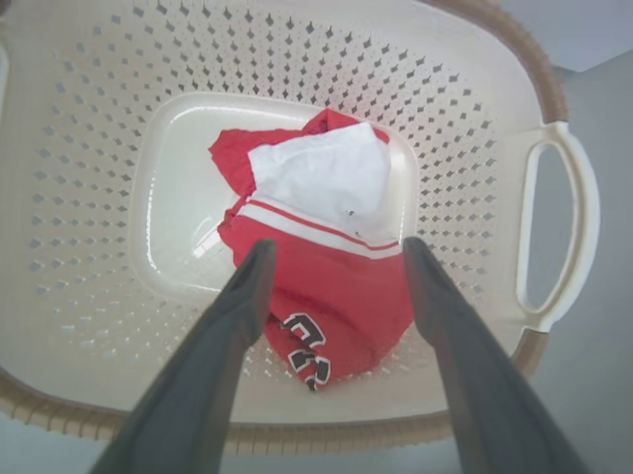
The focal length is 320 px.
Please determine how far apart the point at (347, 199) and the point at (439, 455) are.
1) 180 millimetres
2) 284 millimetres
3) 115 millimetres
4) 446 millimetres
Answer: 2) 284 millimetres
How far is the point at (465, 52) from me, looking through this camera?
1) 127 millimetres
2) 185 millimetres
Answer: 2) 185 millimetres
How much greater is the camera distance to the point at (426, 191) than to the point at (385, 316)?
1) 19 millimetres
2) 120 millimetres
3) 65 millimetres
4) 35 millimetres
Answer: 3) 65 millimetres
Would you say the point at (439, 455) sits under 500 millimetres away from the camera?
1) No
2) Yes
Answer: 2) Yes
Between the point at (584, 132) and the point at (347, 199), which is further from where the shot was taken?
1) the point at (347, 199)
2) the point at (584, 132)
Answer: 2) the point at (584, 132)
what depth is the point at (138, 120) at
1) 273 millimetres
2) 846 millimetres
3) 1490 millimetres
4) 480 millimetres
Answer: 1) 273 millimetres
In the actual world, the point at (138, 120) is how far from the point at (426, 191)?
1) 250 millimetres
2) 425 millimetres
Answer: 1) 250 millimetres
